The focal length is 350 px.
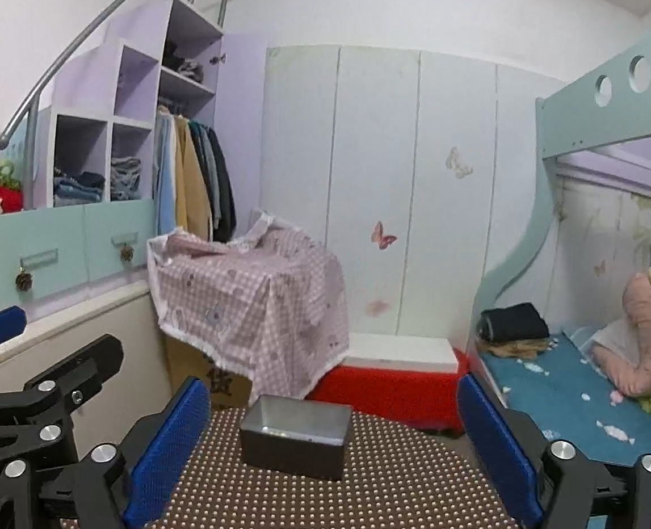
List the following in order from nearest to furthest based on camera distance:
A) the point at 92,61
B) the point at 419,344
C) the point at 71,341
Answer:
1. the point at 71,341
2. the point at 92,61
3. the point at 419,344

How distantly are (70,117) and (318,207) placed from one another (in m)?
1.21

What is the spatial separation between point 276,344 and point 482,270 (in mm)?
1146

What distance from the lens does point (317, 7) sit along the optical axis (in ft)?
5.05

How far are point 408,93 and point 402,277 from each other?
0.93m

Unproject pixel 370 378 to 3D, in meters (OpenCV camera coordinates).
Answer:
(0.193, 0.491, 1.448)

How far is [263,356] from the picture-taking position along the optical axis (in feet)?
3.20

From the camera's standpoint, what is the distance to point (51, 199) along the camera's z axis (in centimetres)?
75.4

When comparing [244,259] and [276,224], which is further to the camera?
[276,224]

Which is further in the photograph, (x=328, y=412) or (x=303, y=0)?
(x=303, y=0)

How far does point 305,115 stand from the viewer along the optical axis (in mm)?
1658

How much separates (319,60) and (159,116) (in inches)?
34.07

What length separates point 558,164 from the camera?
144.1cm

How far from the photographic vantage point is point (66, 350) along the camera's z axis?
716 millimetres

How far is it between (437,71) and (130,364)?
183.8 centimetres

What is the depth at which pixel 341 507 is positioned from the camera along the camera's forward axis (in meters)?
0.36

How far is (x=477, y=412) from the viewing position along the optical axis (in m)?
0.10

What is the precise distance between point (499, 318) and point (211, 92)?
70.17 inches

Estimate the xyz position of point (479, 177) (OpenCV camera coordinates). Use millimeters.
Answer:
(749, -435, 1571)

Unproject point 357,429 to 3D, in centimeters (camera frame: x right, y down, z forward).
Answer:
(5.2, 26.6, 52.4)

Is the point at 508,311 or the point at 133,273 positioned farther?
the point at 508,311

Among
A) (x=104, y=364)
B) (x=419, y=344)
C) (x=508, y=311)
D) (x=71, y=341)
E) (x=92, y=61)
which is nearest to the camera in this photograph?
(x=104, y=364)

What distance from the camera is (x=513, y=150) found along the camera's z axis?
150.9 cm
